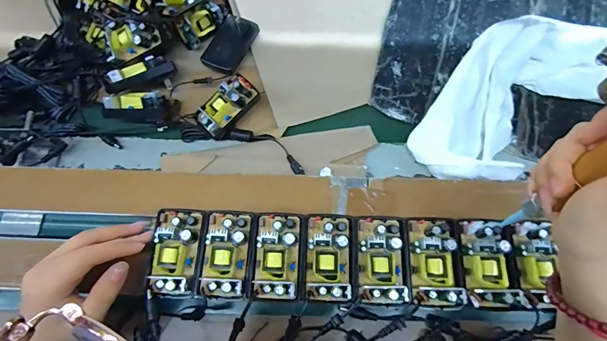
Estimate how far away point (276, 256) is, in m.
0.300
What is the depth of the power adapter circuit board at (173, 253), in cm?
31.5
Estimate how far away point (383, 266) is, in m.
0.298
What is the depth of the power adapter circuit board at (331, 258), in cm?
31.1
